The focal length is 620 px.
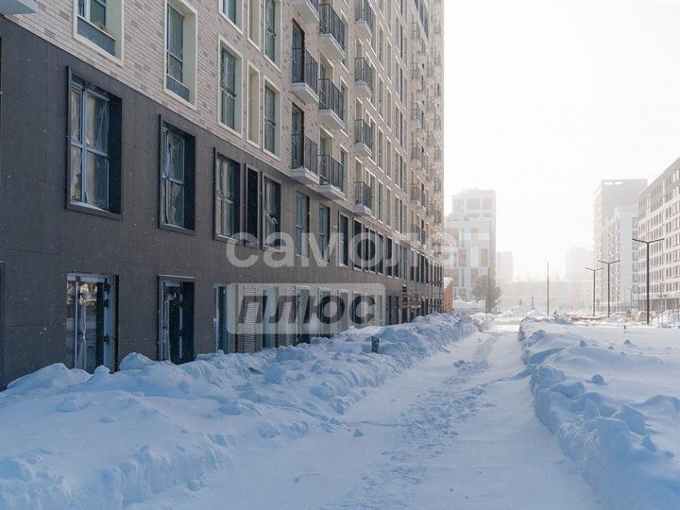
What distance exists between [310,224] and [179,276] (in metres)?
9.29

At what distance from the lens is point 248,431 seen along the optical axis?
7524mm

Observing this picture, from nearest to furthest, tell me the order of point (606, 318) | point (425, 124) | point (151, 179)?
point (151, 179)
point (425, 124)
point (606, 318)

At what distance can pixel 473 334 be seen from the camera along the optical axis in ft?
116

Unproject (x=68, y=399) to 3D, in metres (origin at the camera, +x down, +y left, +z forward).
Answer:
(1.65, 3.09, 7.07)

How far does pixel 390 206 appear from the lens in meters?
37.2

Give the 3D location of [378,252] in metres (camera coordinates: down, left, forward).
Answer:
(-0.13, -2.06, 33.13)

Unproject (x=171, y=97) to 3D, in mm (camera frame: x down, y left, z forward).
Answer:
(-3489, 3737, 13730)

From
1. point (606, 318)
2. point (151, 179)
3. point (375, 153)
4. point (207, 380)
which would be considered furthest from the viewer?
point (606, 318)

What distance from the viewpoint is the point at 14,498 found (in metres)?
4.43

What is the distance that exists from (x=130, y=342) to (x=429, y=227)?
41603 mm

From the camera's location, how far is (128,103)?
39.9 ft

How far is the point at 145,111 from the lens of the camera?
12797 mm

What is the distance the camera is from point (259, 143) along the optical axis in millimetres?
18434

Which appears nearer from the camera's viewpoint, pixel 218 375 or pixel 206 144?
pixel 218 375

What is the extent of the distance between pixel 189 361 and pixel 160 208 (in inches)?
148

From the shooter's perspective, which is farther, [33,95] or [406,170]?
[406,170]

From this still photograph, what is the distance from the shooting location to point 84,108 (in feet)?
36.6

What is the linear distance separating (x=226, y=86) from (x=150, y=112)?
4.30 metres

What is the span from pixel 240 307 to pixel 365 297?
13.9 meters

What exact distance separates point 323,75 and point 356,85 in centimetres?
371

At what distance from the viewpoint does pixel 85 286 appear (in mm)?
11158

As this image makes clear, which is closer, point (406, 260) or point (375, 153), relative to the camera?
point (375, 153)
